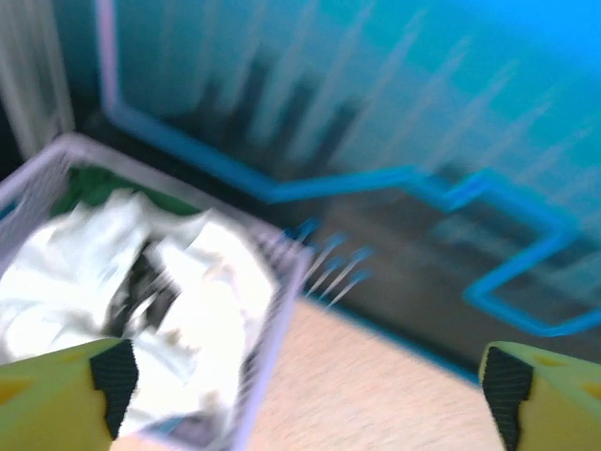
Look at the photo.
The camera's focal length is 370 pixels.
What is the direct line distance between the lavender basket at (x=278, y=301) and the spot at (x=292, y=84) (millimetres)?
They're about 247 millimetres apart.
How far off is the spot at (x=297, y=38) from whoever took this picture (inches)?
11.8 inches or so.
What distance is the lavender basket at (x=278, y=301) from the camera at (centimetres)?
Maybe 44.1 centimetres.
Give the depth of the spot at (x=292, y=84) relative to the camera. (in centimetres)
It's 32.8 centimetres away.
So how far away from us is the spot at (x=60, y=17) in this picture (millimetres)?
359 millimetres.
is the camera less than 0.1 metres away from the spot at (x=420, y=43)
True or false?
False.
